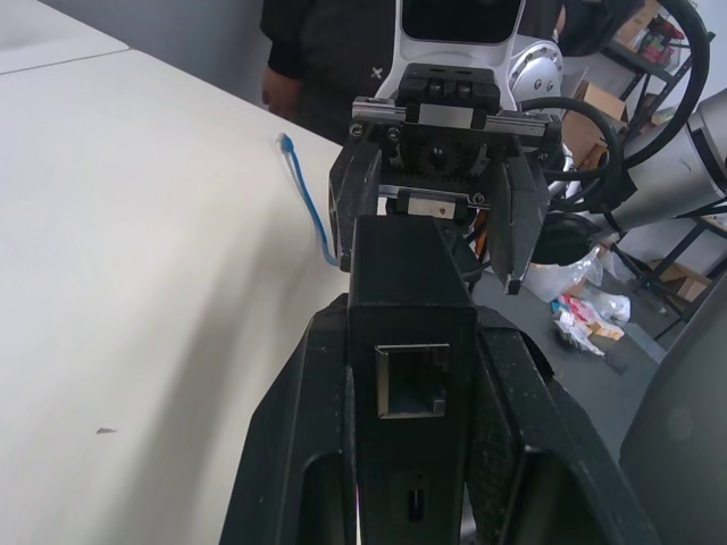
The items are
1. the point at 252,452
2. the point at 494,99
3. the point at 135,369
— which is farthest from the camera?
the point at 135,369

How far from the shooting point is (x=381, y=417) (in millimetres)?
76

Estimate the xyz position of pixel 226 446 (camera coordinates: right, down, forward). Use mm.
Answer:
(-67, 85, 218)

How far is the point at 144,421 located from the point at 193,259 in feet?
0.442

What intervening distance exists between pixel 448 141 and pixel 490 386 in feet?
0.404

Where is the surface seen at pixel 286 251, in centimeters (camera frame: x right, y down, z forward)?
(-6.4, -1.8, 37.4)

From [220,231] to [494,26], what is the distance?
0.260 metres

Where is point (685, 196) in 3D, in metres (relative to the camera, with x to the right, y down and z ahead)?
(0.204, -0.049, 0.280)

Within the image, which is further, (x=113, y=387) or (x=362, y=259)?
(x=113, y=387)

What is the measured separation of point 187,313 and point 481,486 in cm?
24.0

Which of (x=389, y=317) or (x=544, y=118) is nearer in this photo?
(x=389, y=317)

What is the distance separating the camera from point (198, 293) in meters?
0.292

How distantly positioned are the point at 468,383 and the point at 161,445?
181 millimetres

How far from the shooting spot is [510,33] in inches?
6.45

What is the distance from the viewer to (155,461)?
19.8 centimetres

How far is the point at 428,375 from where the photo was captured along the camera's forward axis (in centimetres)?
7.4

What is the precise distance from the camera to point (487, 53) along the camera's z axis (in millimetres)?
170

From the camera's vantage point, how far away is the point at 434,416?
0.076m

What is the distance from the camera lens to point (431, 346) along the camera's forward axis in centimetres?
7.3

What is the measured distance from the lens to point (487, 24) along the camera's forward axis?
6.42 inches

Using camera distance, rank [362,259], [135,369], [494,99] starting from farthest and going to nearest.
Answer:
1. [135,369]
2. [494,99]
3. [362,259]

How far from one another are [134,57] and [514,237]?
67.7 cm

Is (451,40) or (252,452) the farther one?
(451,40)
